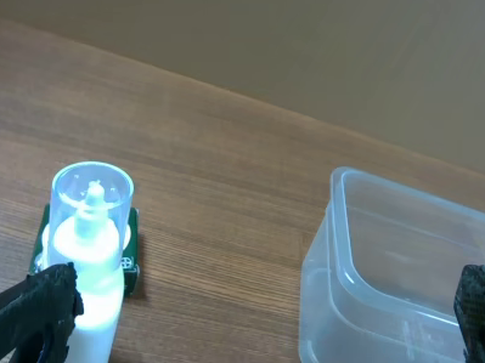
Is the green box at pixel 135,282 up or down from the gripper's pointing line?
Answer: It's down in the gripper's frame.
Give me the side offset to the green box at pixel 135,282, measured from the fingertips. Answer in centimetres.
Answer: 9.0 cm left.
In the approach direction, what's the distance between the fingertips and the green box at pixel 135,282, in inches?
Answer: Something like 5.0 in.
